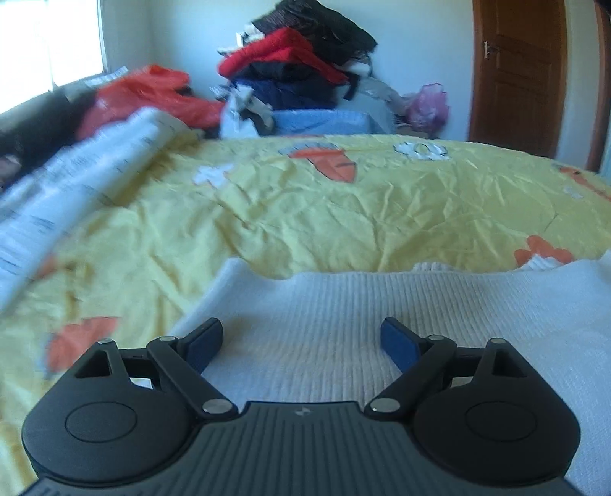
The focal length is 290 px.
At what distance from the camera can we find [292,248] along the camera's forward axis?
236mm

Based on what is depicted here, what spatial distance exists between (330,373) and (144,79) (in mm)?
810

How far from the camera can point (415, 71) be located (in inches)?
64.40

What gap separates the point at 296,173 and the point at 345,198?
0.077 meters

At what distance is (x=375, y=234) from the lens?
0.810ft

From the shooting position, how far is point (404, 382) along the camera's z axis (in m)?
0.069

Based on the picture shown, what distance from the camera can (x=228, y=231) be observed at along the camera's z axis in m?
0.254

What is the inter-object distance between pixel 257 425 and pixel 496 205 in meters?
0.346

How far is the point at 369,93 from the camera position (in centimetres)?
142.7

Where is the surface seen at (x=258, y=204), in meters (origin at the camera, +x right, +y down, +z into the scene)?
(-0.044, -0.051, 0.290)

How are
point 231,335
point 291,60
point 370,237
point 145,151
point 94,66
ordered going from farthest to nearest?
point 94,66, point 291,60, point 145,151, point 370,237, point 231,335

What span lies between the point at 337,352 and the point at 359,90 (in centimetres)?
167.1

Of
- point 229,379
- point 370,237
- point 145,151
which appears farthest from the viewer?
point 145,151

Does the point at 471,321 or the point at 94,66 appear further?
the point at 94,66

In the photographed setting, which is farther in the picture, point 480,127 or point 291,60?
point 480,127

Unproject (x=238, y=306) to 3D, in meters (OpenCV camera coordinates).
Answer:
(-0.037, 0.032, 0.166)

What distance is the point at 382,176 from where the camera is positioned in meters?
0.338

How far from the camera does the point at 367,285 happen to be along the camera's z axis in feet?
0.583

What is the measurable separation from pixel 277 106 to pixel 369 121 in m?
0.801

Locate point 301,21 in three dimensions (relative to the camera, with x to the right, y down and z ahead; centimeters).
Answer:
(0.0, -129.7, 120.4)

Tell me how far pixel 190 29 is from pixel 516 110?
2716 millimetres

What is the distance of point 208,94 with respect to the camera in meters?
2.042

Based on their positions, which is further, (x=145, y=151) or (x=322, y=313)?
(x=145, y=151)
